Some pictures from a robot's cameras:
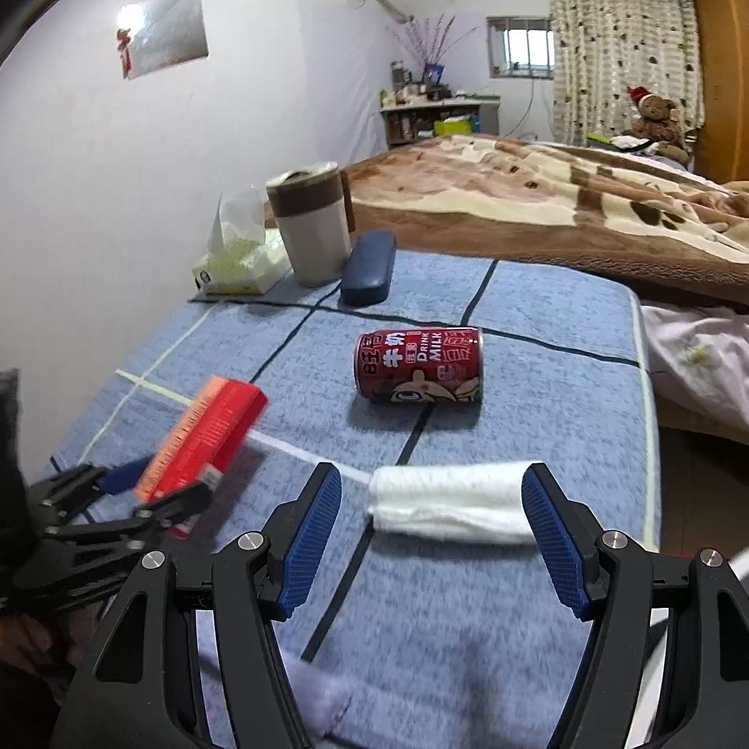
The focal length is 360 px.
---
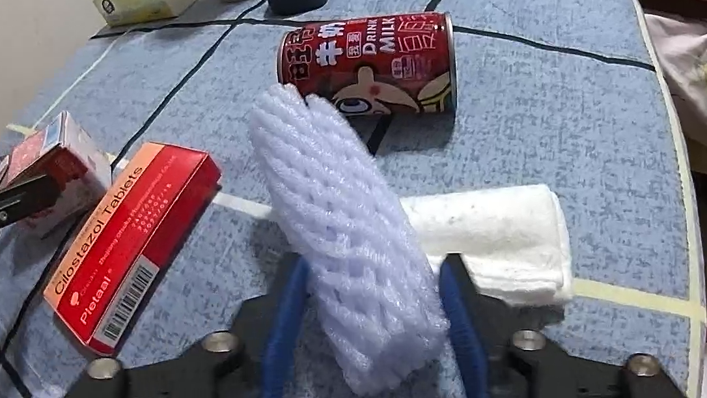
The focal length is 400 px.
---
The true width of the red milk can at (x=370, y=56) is 1.9 in.
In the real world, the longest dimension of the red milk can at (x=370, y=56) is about 3.4 in.
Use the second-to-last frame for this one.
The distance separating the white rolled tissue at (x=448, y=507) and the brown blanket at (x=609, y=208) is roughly 30.7 in.
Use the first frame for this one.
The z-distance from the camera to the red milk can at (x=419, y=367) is 9.0 in.
